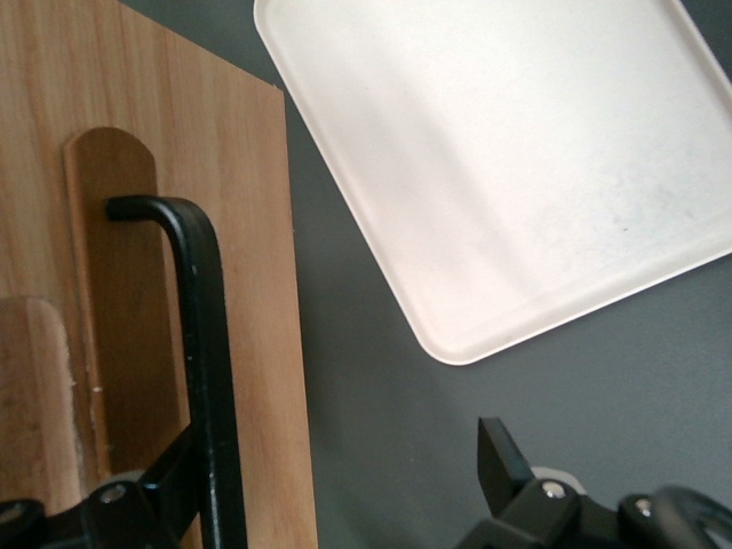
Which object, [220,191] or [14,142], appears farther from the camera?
[220,191]

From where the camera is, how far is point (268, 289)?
0.213 metres

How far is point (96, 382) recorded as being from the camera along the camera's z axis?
0.411 feet

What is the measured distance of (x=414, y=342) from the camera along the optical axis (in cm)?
39.2

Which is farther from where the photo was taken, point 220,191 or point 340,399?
point 340,399

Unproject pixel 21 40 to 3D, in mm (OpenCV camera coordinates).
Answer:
(-96, -64, 120)

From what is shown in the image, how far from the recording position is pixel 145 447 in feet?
0.455

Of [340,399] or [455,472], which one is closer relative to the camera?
[455,472]

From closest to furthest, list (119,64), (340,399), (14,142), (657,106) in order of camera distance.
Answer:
1. (14,142)
2. (119,64)
3. (657,106)
4. (340,399)

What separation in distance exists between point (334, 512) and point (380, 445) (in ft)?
0.321

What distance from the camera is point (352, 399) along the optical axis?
1.388 feet

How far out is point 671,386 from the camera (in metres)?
0.321

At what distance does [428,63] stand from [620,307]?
0.243m

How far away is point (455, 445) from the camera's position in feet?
1.277

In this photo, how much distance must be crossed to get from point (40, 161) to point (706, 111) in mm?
368

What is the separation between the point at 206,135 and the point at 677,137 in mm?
306

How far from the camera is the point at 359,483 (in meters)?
0.432

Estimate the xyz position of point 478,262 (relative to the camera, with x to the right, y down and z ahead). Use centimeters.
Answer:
(8.8, -1.0, 36.1)

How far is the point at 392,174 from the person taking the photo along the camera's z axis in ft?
1.244

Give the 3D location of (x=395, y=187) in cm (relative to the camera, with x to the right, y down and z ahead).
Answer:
(2.1, -7.6, 38.0)

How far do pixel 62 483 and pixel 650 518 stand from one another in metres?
0.141

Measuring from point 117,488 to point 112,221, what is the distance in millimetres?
76

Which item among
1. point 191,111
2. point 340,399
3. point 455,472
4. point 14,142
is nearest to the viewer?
point 14,142
